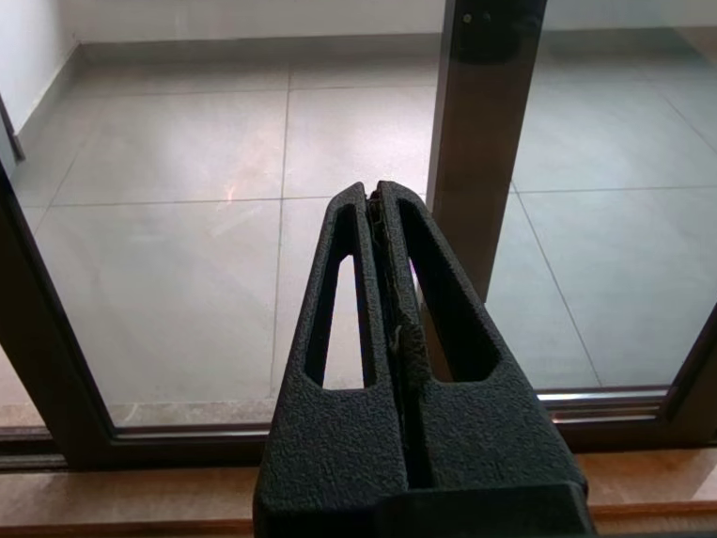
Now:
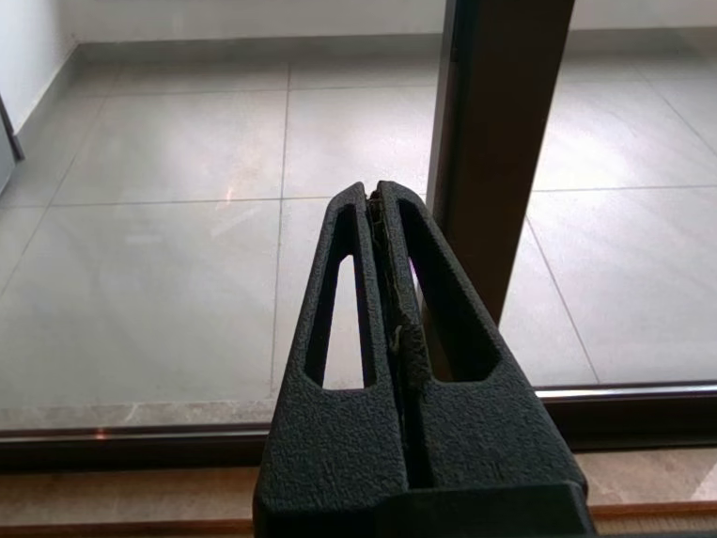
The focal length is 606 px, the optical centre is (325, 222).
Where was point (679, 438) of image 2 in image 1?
[680, 438]
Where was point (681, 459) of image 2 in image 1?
[682, 459]
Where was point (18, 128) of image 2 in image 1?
[18, 128]
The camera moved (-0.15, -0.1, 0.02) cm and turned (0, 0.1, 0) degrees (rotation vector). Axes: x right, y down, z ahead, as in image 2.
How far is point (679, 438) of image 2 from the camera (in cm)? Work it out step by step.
Match in image 1: (680, 438)
Lens distortion: small
Corrected for the turn = (680, 438) rotated by (0, -0.1, 0) degrees = (679, 438)
Parallax in x = 679 - 679 = 0 px, too small to triangulate
Depth by eye ~ 93.9 cm
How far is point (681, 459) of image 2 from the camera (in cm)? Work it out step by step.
Match in image 1: (682, 459)
Lens distortion: small
Corrected for the turn = (682, 459) rotated by (0, -0.1, 0) degrees = (681, 459)
Parallax in x = 681 - 681 = 0 px, too small to triangulate
Depth by eye ~ 96.2 cm
